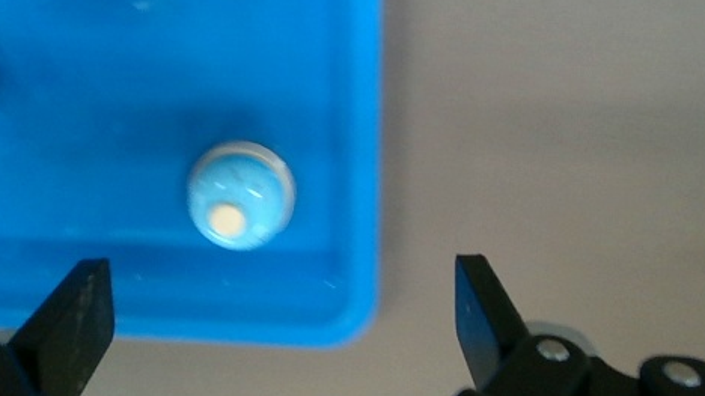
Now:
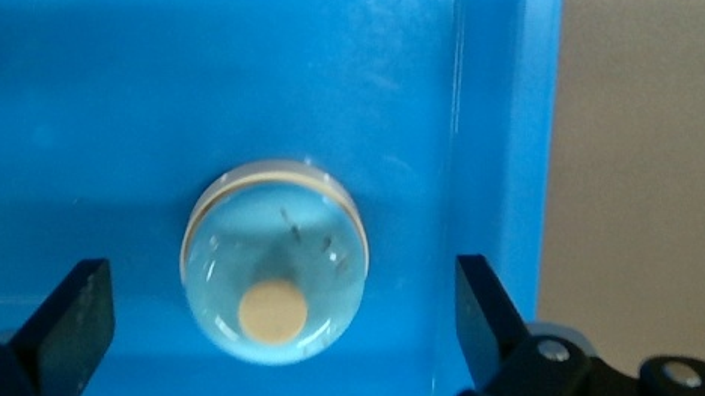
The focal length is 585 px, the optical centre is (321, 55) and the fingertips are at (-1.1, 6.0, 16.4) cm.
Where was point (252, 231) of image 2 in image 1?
[217, 179]
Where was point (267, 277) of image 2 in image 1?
[224, 202]
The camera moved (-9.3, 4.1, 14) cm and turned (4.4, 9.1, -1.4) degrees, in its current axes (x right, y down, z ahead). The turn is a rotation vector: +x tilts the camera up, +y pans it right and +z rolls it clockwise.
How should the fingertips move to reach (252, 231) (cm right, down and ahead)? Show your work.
Same point in image 1: (217, 179)
Lens distortion: small
Corrected for the turn = (217, 179) rotated by (-4.4, -9.1, 1.4) degrees = (110, 229)
Shift in x = 110 - 252 = -142 px
Pixels from centre = 110 - 321 = -211 px
Depth = (focal length · move right - pixels from centre · move ahead) / shift = (585 · (-9.3) - (-211) · 14) / (-142) = (-5440.5 - (-2954)) / (-142) = -2486.5 / (-142) = 17.5 cm
Right of the camera = (x - centre x) · depth / focal length = (252 - 321) · 17.5 / 585 = -2.1 cm
Down from the camera = (y - centre y) · depth / focal length = (231 - 55) · 17.5 / 585 = 5.3 cm
Offset = (right, down, depth) - fingertips = (-2.1, 5.3, 17.5) - (-1.1, 6.0, 16.4) = (-1.0, -0.7, 1.1) cm
Between the fingers? maybe
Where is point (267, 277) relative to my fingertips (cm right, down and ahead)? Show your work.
Same point in image 1: (224, 202)
Lens distortion: small
Corrected for the turn = (224, 202) rotated by (-4.4, -9.1, 1.4) degrees = (117, 254)
Shift in x = 117 - 267 = -150 px
Pixels from centre = 117 - 321 = -204 px
Depth = (focal length · move right - pixels from centre · move ahead) / shift = (585 · (-9.3) - (-204) · 14) / (-150) = (-5440.5 - (-2856)) / (-150) = -2584.5 / (-150) = 17.2 cm
Right of the camera = (x - centre x) · depth / focal length = (267 - 321) · 17.2 / 585 = -1.6 cm
Down from the camera = (y - centre y) · depth / focal length = (277 - 55) · 17.2 / 585 = 6.5 cm
Offset = (right, down, depth) - fingertips = (-1.6, 6.5, 17.2) - (-1.1, 6.0, 16.4) = (-0.5, 0.5, 0.8) cm
Between the fingers? maybe
